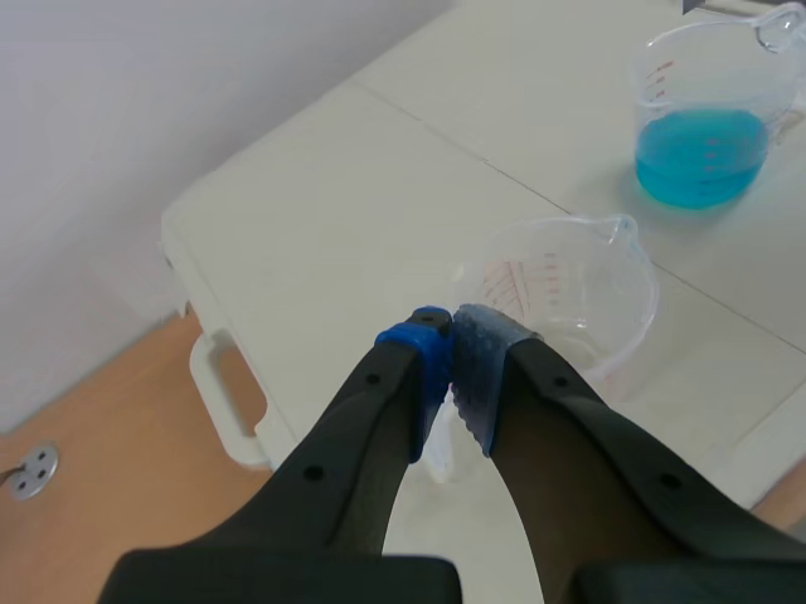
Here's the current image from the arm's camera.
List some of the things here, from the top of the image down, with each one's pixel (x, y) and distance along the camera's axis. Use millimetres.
measuring cup with blue liquid: [712, 98], 337 mm
round silver metal disc: [39, 466], 673 mm

